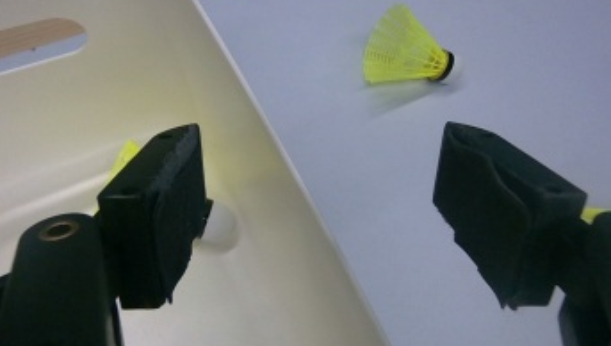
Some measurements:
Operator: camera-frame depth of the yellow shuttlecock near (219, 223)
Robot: 26.0 cm
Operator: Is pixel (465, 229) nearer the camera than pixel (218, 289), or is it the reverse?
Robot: pixel (465, 229)
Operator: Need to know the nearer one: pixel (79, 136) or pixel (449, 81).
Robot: pixel (79, 136)
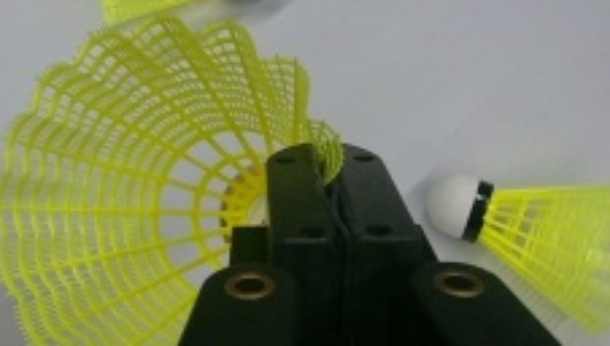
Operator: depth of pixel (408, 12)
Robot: 30.1 cm
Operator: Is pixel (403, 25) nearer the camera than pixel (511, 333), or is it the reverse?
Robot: pixel (511, 333)
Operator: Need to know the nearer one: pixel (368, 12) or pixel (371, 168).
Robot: pixel (371, 168)
